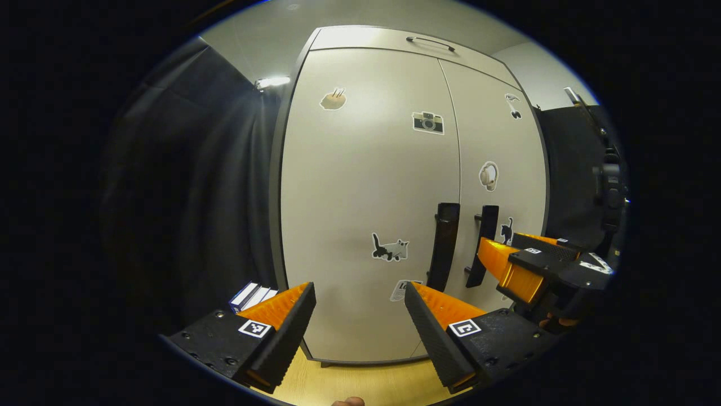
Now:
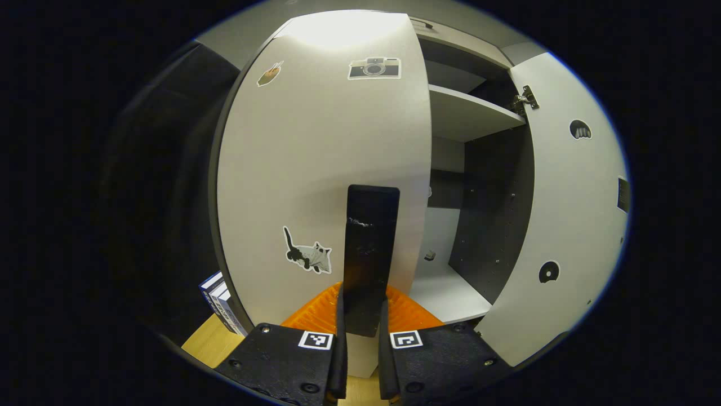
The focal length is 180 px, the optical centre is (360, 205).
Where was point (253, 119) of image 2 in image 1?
[349, 155]
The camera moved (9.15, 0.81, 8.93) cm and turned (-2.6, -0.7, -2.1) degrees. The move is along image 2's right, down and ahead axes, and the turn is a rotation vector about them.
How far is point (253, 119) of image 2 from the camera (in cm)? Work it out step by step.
In image 1: (349, 155)
Lens distortion: too large to triangulate
Depth by eye: about 12.7 cm
